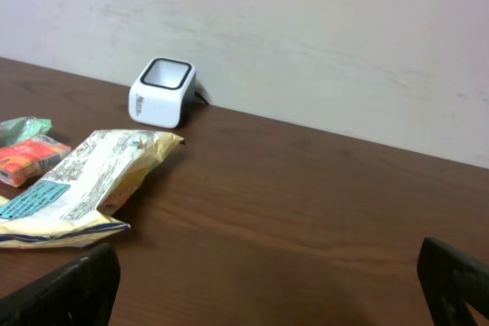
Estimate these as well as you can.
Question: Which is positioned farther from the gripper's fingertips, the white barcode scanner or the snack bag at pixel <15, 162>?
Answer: white barcode scanner

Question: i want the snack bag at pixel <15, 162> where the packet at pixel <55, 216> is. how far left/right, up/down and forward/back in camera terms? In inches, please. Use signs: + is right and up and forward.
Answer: 3.7, -1.8, -2.8

